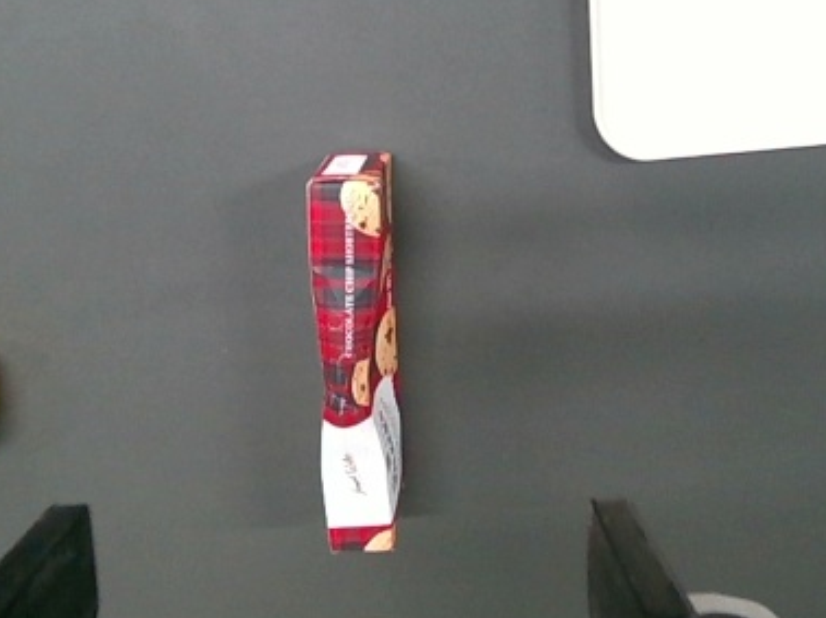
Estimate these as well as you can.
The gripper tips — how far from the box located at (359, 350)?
~12.5 inches
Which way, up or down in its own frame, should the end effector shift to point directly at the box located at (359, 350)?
down
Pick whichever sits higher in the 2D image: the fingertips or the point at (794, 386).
the point at (794, 386)
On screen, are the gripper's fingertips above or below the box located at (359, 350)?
below
